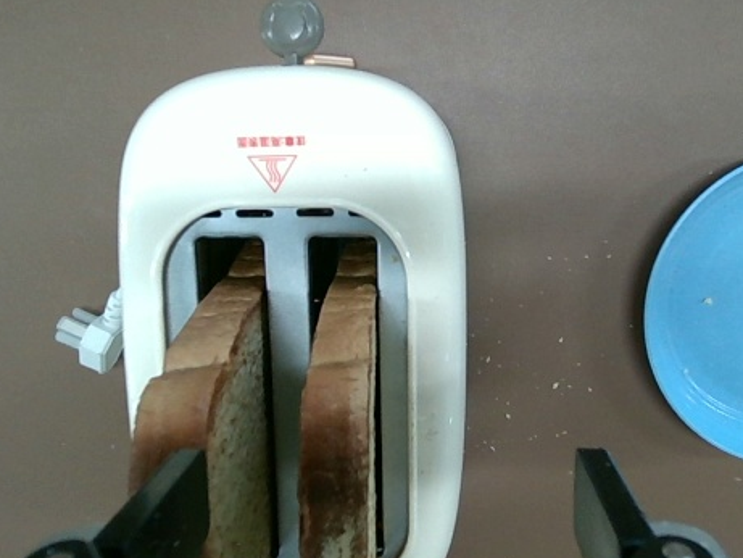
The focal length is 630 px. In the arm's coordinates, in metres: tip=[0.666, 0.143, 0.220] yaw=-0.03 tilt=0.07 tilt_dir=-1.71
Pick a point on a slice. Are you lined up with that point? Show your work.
Slice: pixel (336, 468)
Where the gripper would land: (406, 366)
Error right in the picture ≈ -0.015 m
Error up in the picture ≈ 0.001 m
Picture right, in the arm's axes = (cos(yaw), sin(yaw)) = (cos(-0.03), sin(-0.03)) = (1.000, -0.030)
Picture up, in the arm's axes = (-sin(yaw), cos(yaw)) = (0.030, 1.000)
Move = error right × picture right + error up × picture up = -0.015 × (1.000, -0.030) + 0.001 × (0.030, 1.000) = (-0.015, 0.001) m
Goal = tip + move = (0.666, 0.143) + (-0.015, 0.001) = (0.651, 0.144) m
Distance to move = √((-0.015)² + 0.001²) = 0.015 m
Lined up (within 0.02 m)? 0.015 < 0.02, so yes
